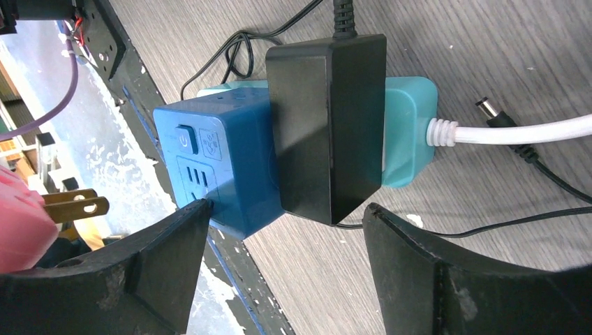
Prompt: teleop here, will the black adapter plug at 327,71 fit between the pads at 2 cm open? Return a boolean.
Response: False

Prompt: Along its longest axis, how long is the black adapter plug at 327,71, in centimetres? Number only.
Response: 7.0

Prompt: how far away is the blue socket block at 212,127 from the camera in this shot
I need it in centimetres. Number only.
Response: 11.8

